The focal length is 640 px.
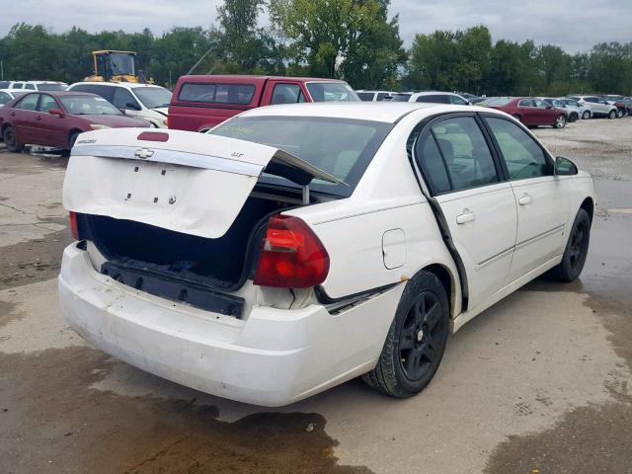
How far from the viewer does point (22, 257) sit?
6559mm

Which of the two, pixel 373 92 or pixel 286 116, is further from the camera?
pixel 373 92

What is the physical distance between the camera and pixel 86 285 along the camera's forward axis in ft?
11.5

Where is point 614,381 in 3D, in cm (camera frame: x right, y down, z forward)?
(177, 86, 380)

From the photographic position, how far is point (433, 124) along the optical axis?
154 inches

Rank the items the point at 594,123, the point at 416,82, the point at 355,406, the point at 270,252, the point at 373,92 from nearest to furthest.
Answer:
the point at 270,252 < the point at 355,406 < the point at 373,92 < the point at 594,123 < the point at 416,82

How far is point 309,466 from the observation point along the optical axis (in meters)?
2.96

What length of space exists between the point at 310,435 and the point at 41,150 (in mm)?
14810

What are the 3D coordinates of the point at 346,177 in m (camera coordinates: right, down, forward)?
(0.16, -0.31, 3.36)

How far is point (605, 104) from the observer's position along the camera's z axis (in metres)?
44.2

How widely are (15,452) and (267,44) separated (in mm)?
60648

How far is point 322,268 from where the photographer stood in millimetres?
2814

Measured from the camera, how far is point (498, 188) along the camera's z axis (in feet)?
13.9

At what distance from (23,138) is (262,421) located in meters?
14.0

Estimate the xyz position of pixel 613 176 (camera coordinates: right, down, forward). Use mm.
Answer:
(6382, -1302, 13766)

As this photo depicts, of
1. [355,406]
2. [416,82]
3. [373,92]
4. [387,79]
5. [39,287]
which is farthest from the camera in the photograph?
[416,82]

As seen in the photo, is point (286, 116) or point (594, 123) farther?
point (594, 123)

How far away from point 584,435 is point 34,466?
2.65 m

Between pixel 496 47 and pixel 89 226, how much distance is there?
64919 mm

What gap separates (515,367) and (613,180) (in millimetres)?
10565

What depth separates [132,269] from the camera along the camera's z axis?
3393 mm

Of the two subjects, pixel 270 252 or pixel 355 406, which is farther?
pixel 355 406

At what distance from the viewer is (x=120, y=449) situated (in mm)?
3090
